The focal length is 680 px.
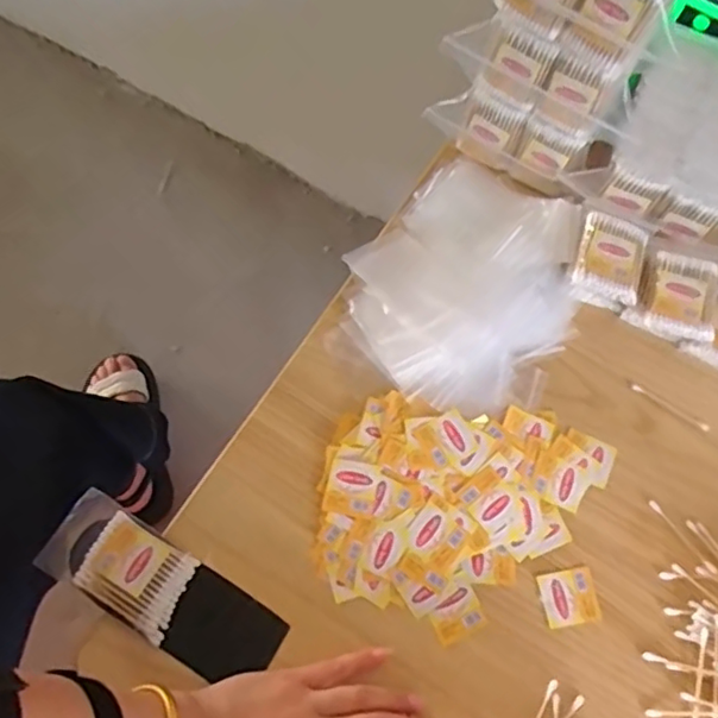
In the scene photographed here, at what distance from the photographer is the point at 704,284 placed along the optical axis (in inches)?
22.64

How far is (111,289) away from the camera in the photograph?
111.6 cm

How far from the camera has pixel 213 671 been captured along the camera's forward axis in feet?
1.601

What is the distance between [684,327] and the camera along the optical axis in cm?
56.2

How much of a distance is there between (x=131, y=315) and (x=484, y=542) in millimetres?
785

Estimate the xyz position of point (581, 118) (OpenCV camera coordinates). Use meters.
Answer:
(0.190, -0.205, 0.584)

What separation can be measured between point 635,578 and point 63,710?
403 mm

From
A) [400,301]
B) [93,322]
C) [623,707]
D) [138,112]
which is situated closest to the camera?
[623,707]

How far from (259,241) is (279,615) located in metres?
0.788

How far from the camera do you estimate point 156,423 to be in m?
0.777

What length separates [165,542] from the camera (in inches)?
20.20

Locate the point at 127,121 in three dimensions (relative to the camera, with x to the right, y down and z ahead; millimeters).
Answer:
(-412, -422, 1218)

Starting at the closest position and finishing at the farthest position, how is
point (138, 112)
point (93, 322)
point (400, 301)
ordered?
point (400, 301)
point (93, 322)
point (138, 112)

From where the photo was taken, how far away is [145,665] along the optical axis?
0.484m

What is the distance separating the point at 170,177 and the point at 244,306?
25.5 centimetres

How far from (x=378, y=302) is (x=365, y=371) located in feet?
0.200

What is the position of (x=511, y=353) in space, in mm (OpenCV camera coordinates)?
(129, -5, 576)

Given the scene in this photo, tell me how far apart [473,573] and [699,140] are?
0.426 metres

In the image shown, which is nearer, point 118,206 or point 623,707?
point 623,707

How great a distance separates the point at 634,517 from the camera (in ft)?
1.787

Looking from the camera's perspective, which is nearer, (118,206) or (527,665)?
(527,665)

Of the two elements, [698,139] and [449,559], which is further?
[698,139]

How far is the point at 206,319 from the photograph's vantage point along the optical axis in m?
1.149
